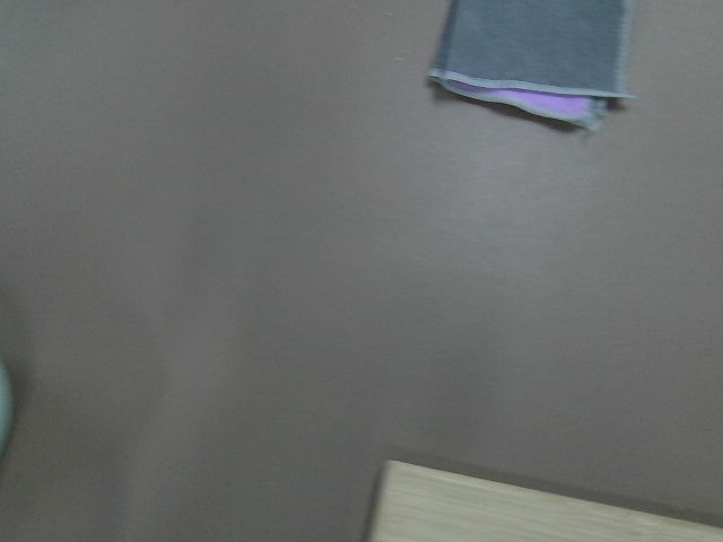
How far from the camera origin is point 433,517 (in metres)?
0.29

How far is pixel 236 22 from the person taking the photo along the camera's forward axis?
0.39m

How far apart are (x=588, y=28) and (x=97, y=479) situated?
0.45 meters

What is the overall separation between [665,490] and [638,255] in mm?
144

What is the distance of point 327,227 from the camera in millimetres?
351

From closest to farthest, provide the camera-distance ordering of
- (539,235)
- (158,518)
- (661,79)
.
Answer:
(158,518) < (539,235) < (661,79)

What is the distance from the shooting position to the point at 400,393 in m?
0.32

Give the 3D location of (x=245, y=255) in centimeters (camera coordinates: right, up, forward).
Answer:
(-7.8, 0.9, 34.6)

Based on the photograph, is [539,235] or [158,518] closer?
[158,518]

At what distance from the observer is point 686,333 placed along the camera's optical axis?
12.99 inches

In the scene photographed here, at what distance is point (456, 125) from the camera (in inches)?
14.49

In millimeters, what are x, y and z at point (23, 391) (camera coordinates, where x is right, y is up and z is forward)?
(-212, -76, 325)

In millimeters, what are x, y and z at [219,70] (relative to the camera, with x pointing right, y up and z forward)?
(-105, 145, 381)

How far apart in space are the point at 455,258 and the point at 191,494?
0.22m

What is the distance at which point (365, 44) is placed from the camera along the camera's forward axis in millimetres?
385

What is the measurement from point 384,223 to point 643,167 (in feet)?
0.60

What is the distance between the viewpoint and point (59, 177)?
1.187 feet

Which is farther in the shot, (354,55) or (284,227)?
(354,55)

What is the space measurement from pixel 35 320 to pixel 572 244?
1.159 feet

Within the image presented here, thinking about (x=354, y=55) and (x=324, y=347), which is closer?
(x=324, y=347)

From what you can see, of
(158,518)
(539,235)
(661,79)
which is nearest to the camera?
(158,518)

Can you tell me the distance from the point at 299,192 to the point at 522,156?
0.16m

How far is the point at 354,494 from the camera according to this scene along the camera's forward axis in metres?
0.31
